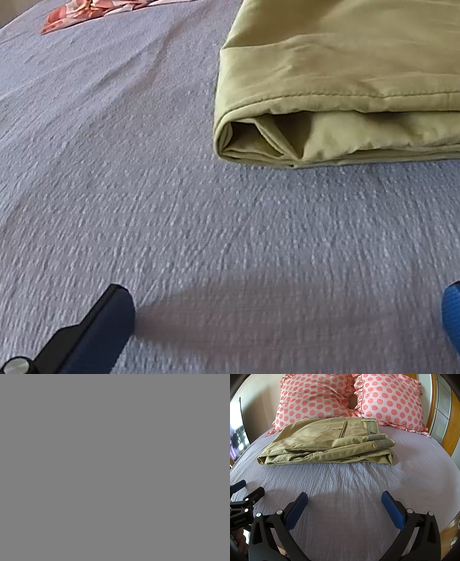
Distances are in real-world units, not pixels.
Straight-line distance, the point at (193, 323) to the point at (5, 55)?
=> 36.0 centimetres
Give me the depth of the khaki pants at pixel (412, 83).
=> 13.1 centimetres
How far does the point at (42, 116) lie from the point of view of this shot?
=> 21.2 centimetres
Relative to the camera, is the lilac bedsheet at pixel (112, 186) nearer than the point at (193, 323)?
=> No
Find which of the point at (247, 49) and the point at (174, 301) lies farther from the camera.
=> The point at (247, 49)
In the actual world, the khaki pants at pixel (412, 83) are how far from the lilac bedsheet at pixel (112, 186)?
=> 13.4 centimetres
